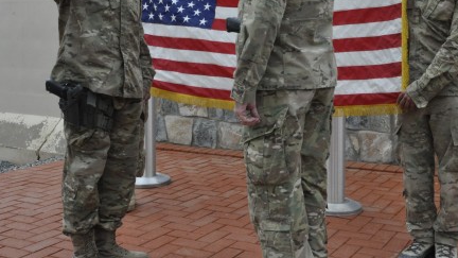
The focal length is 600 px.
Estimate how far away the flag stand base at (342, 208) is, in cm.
405.9
